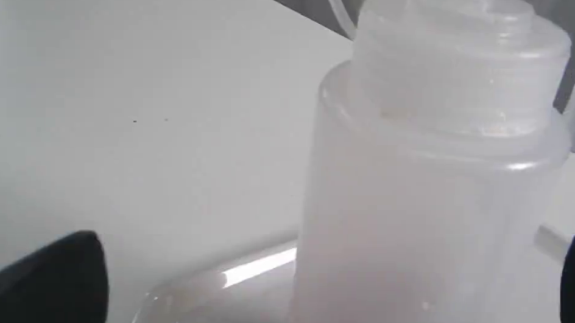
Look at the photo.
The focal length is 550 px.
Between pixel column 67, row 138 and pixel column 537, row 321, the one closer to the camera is pixel column 537, row 321.
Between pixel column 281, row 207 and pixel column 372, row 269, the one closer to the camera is pixel column 372, row 269.
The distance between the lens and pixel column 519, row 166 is 0.129 meters.
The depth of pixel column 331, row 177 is 0.149 meters.
